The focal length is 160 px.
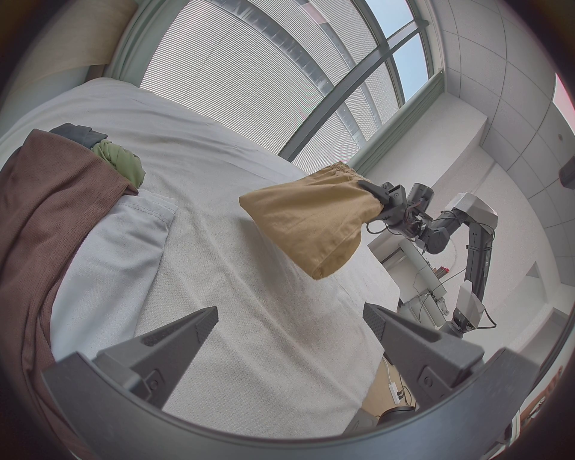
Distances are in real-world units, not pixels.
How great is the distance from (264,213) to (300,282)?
18.1 cm

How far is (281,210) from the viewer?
0.895 ft

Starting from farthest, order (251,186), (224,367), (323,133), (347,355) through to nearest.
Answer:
(323,133) > (251,186) > (347,355) > (224,367)

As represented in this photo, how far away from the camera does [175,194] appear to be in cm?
26.6

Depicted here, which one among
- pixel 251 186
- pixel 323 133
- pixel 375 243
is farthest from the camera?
pixel 375 243

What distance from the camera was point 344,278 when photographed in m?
0.499

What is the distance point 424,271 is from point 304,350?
243.9 centimetres

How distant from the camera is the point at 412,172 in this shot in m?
1.602

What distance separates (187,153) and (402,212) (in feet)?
1.857

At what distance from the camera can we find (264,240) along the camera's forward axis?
1.196 feet

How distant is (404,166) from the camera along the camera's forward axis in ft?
5.462

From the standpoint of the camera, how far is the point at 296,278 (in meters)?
0.351

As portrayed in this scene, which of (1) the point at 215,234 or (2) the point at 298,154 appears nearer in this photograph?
(1) the point at 215,234

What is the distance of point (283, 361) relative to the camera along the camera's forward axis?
0.619ft

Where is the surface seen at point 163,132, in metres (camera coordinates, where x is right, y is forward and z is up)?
(-0.391, 0.355, 0.309)

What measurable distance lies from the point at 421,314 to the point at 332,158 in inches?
93.88

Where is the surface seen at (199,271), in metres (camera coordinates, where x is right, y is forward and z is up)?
(-0.133, 0.211, -0.063)

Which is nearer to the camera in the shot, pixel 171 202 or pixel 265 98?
pixel 171 202

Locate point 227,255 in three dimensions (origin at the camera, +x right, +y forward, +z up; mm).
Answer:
(-108, 267, -45)

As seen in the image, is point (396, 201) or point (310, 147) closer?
point (396, 201)

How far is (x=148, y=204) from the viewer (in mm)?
179

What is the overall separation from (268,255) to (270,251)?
1.6cm

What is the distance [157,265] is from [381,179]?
2323 millimetres
